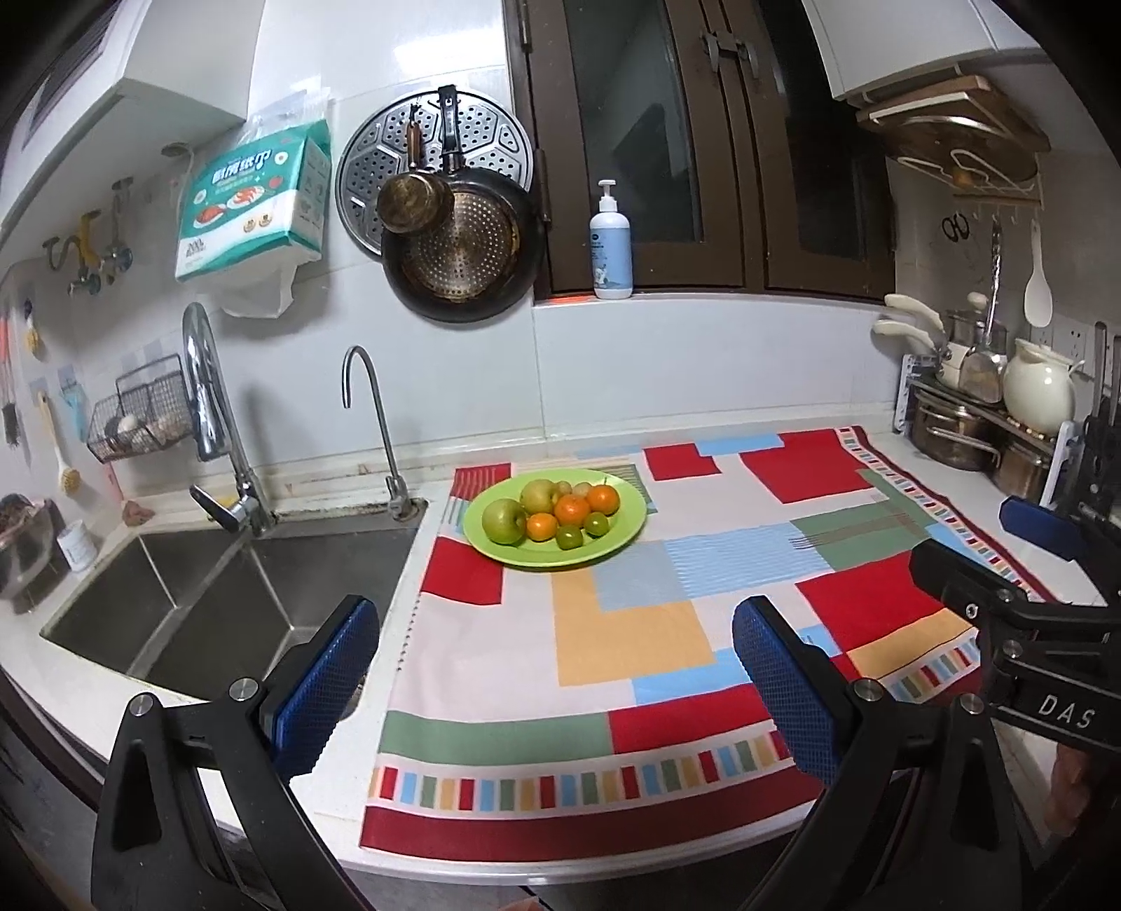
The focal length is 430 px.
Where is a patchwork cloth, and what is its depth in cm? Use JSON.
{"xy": [569, 713], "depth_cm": 28.4}
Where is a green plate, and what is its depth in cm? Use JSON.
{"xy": [527, 555], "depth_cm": 45.2}
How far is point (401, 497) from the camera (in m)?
0.588
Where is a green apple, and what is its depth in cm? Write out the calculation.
Pixel: (504, 520)
Endpoints: (504, 499), (504, 544)
Span in the image = 544 - 499 = 45 px
Real span ~ 5.0 cm
Depth = focal length * real span / span in the image = 430 * 5.0 / 45 = 47.8 cm
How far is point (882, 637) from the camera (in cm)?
28.6
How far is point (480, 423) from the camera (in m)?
0.664
